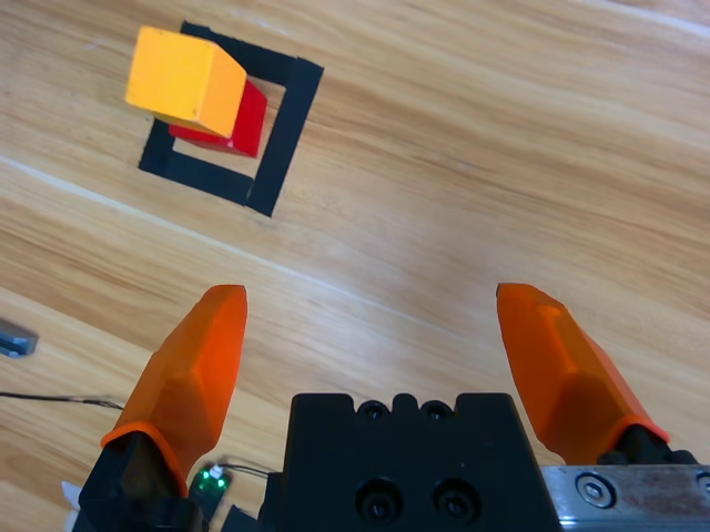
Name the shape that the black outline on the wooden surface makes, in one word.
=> Square
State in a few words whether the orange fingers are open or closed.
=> Wide open
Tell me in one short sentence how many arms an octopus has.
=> An octopus has eight arms.
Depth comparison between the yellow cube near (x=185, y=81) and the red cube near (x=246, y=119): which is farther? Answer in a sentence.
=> Out of the yellow cube near (x=185, y=81) and the red cube near (x=246, y=119), the one further from the camera is the red cube.
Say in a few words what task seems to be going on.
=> Stacking blocks
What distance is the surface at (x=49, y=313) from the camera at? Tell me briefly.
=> The surface at (x=49, y=313) sits 31.6 centimetres from the camera.
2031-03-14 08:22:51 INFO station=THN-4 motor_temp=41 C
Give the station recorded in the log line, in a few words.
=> THN-4
